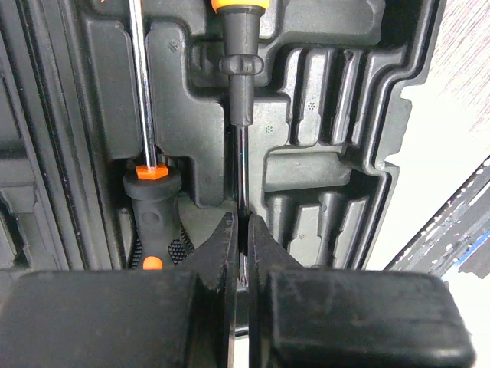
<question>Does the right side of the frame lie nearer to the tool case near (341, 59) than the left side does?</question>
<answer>yes</answer>
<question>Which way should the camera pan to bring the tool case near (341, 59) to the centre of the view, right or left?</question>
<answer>right</answer>
